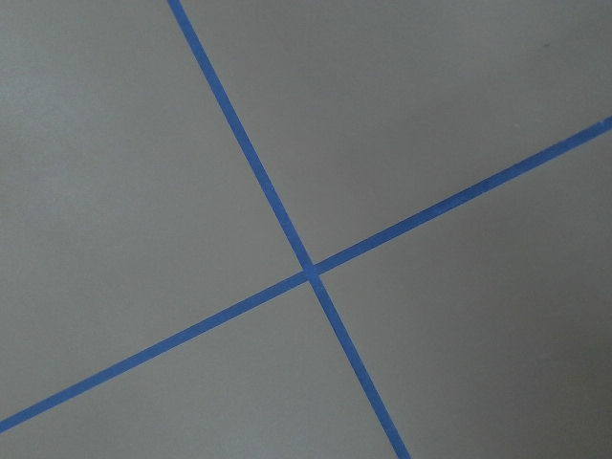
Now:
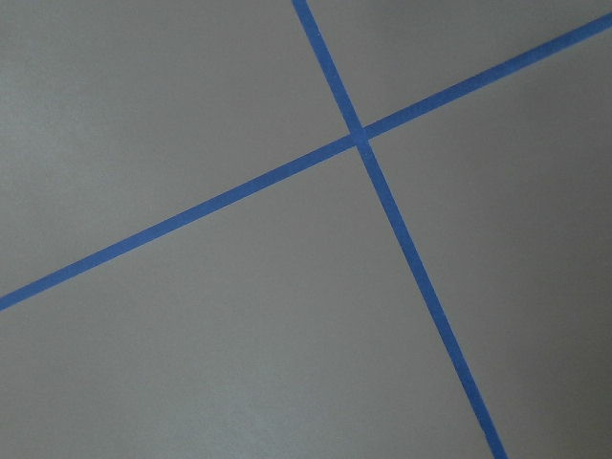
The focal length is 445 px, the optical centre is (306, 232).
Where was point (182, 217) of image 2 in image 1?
[163, 344]
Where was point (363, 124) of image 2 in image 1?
[314, 262]
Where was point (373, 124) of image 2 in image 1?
[322, 262]
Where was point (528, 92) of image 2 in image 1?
[455, 230]
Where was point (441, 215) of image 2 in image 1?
[387, 339]
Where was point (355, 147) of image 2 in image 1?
[308, 282]
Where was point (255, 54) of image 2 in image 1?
[220, 205]
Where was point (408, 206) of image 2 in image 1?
[358, 331]
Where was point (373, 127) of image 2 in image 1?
[322, 264]
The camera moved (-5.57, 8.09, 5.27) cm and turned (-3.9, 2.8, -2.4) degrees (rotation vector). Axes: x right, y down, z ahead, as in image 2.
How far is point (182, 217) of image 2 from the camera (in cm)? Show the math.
Match in image 1: (163, 344)
Lens distortion: small
Without the rotation = (163, 344) rotated by (3.9, -2.8, 2.4) degrees = (137, 307)
Parallax in y = 307 - 217 = 90 px
Pixels from centre = 307 - 232 = 75 px
Depth = (focal length · move down - pixels from centre · move ahead) / parallax = (445 · 8.09 - 75 · 5.27) / 90 = (3600.05 - 395.25) / 90 = 3204.8 / 90 = 35.6 cm
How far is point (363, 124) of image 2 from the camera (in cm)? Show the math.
Match in image 1: (314, 262)
Lens distortion: small
Without the rotation = (314, 262) rotated by (3.9, -2.8, 2.4) degrees = (292, 232)
Parallax in y = 232 - 124 = 108 px
Pixels from centre = 232 - 232 = 0 px
Depth = (focal length · move down - pixels from centre · move ahead) / parallax = (445 · 8.09 - 0 · 5.27) / 108 = (3600.05 - 0) / 108 = 3600.05 / 108 = 33.3 cm
